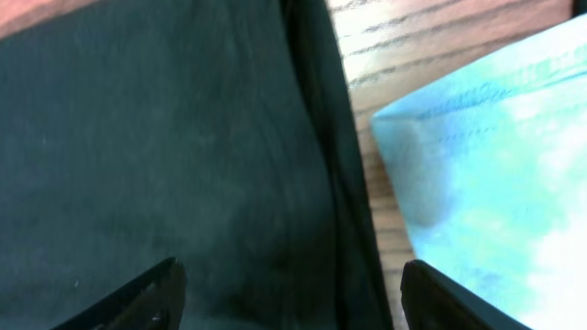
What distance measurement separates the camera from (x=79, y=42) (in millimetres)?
141

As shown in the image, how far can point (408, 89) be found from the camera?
12.0 cm

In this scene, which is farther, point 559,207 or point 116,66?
point 116,66

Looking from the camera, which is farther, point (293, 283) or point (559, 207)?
point (293, 283)

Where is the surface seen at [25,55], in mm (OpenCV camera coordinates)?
(-128, -52, 147)

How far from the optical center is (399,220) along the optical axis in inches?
5.10

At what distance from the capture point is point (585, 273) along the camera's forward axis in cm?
11.0

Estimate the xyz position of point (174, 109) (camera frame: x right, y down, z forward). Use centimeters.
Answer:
(-5.2, -2.4, 13.7)

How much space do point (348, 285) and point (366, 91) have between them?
8.2cm

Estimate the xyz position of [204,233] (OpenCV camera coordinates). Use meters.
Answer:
(-0.040, 0.031, 0.143)

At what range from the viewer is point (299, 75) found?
126 millimetres

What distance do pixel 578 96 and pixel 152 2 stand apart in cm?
16.4

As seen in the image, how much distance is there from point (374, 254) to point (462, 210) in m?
0.04

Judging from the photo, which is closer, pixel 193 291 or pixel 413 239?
pixel 413 239

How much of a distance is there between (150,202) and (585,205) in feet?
0.56

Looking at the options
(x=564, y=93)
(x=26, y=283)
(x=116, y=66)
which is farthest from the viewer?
(x=26, y=283)

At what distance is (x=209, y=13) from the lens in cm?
12.8

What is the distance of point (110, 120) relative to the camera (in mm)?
144

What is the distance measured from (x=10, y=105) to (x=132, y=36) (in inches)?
3.02

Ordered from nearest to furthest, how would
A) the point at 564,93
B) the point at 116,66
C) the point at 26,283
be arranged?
the point at 564,93 → the point at 116,66 → the point at 26,283

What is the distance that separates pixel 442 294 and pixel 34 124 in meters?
0.19

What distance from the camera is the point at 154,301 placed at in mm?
76

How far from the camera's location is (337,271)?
136 mm
